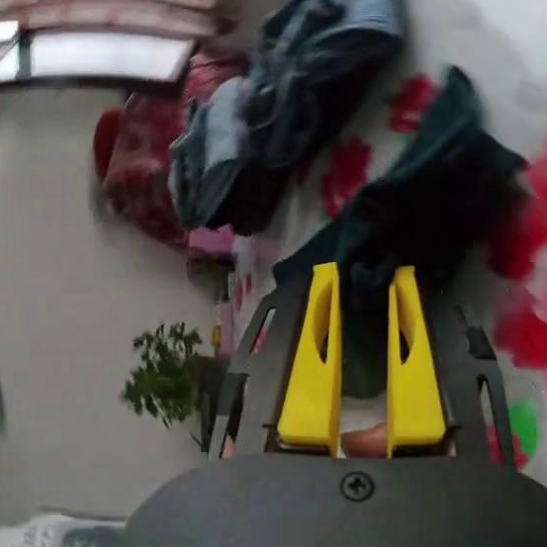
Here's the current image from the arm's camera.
the spot at pixel column 514, row 196 depth estimate ... 0.19 m.
the spot at pixel column 124, row 358 camera depth ... 1.76 m.
the spot at pixel column 376, row 170 distance from viewpoint ... 0.41 m.
the spot at pixel column 232, row 327 depth (from camera) ... 1.49 m.
straight-line distance the spot at pixel column 376, row 170 to the spot at pixel column 514, row 196 ... 0.24 m.
the spot at pixel column 120, row 272 camera distance ... 1.91 m.
